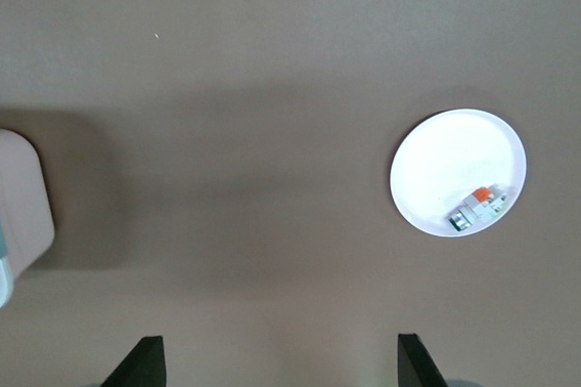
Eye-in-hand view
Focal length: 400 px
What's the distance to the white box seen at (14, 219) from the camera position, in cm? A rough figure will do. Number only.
50

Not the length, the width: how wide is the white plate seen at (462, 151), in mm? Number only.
185

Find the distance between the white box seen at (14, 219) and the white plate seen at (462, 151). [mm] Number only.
601

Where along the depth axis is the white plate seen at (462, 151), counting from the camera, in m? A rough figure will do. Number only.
0.55

